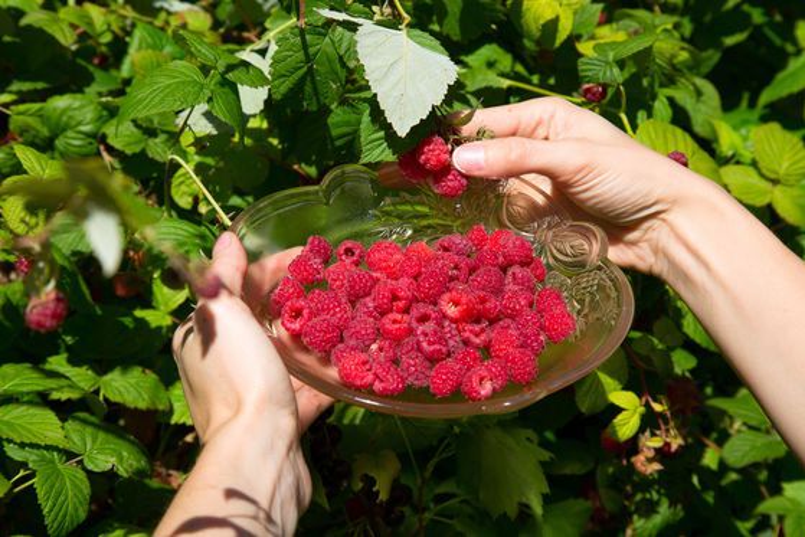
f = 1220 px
the large green leaf at (503, 468) how wide
[mm] -> 69 mm
Okay, and how long is the ornate glass dish? [mm] -> 254 mm
What's the depth of the ornate glass dish in this frame? [mm] -> 784 mm
